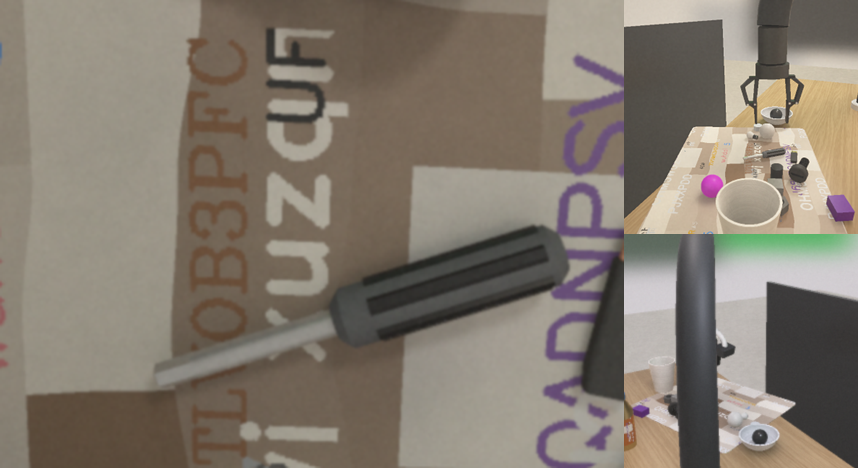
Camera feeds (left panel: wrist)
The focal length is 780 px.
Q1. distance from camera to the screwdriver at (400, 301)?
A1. Around 18.7 centimetres.

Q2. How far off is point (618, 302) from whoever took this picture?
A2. Around 19.1 centimetres.

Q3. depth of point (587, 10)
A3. Around 18.6 centimetres.

